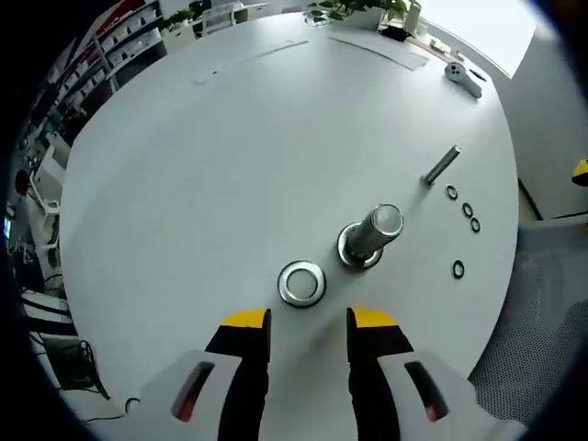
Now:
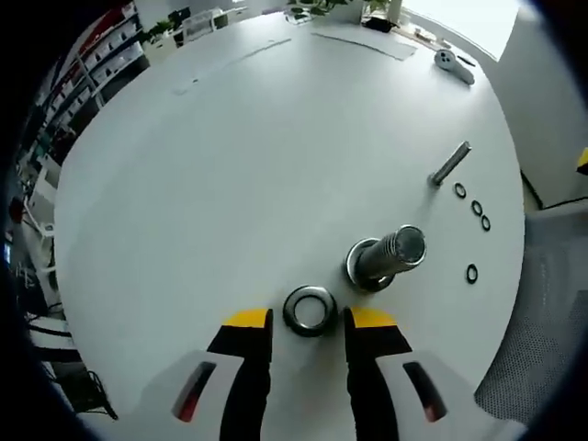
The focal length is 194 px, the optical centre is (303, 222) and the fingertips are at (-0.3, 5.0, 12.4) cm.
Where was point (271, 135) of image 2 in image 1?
[280, 129]
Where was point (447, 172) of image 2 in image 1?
[438, 172]
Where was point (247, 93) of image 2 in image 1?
[261, 89]
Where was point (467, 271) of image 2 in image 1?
[453, 266]
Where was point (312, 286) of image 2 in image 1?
[304, 261]
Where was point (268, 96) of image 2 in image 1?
[281, 94]
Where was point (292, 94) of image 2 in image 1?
[304, 94]
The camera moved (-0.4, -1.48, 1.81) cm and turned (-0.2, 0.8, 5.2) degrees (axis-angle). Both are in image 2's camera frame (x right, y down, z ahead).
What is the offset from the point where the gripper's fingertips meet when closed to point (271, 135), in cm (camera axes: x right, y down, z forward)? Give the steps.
In image 1: (280, 129)
Lens distortion: small
Without the rotation = (280, 129) rotated by (0.2, -0.8, -5.2) degrees = (269, 131)
Disparity in y = 131 - 135 = -4 px, too small to triangulate
Depth ≈ 17.7 cm
Right of the camera ≈ -3.2 cm
Down from the camera ≈ -8.6 cm
From the fingertips = (right, down, depth) - fingertips = (-3.2, -8.6, 17.7) - (-0.3, 5.0, 12.4) = (-2.9, -13.6, 5.3) cm
Between the fingers? no
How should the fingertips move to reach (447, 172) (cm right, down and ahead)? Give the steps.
In image 1: (438, 172)
Lens distortion: too large to triangulate
Depth ≈ 13.8 cm
Right of the camera ≈ 13.2 cm
Down from the camera ≈ -4.6 cm
From the fingertips = (right, down, depth) - fingertips = (13.2, -4.6, 13.8) - (-0.3, 5.0, 12.4) = (13.5, -9.6, 1.4) cm
Between the fingers? no
